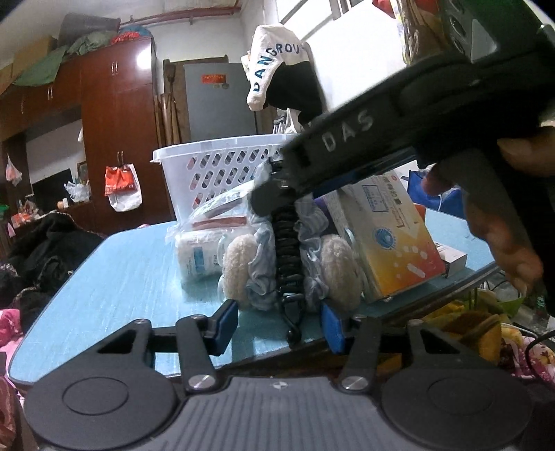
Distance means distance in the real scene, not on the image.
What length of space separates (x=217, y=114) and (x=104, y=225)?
5.324ft

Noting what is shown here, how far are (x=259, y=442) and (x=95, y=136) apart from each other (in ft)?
8.82

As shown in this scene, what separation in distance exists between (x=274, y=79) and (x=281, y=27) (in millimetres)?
449

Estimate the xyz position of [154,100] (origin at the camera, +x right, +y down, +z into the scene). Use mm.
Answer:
(-1163, -1382, 1953)

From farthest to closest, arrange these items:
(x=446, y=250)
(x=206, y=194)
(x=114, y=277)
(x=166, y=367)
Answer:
(x=206, y=194) → (x=114, y=277) → (x=446, y=250) → (x=166, y=367)

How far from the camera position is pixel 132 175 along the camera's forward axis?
202.3 centimetres

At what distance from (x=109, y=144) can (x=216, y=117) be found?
1152 millimetres

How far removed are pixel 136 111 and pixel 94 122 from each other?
1.451ft

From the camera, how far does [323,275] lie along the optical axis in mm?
145

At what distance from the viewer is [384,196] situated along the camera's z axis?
0.19 meters

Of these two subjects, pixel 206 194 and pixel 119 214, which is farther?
pixel 119 214

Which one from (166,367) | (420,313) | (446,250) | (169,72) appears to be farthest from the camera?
(169,72)

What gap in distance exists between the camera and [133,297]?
20.4 cm

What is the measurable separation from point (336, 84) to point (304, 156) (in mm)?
1443

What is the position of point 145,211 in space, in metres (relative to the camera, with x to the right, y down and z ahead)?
(-1.253, -0.338, 2.203)

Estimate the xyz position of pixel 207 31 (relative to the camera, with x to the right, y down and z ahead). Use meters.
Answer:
(-0.850, -2.591, 2.218)

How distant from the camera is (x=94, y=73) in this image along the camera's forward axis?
1572 millimetres

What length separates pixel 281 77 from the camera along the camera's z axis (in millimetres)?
1211

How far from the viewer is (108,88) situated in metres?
1.70

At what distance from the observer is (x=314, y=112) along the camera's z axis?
138.1 centimetres

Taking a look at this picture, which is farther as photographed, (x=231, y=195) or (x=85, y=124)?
(x=85, y=124)

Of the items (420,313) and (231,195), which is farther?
(231,195)

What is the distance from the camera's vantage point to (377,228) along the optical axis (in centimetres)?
17.8
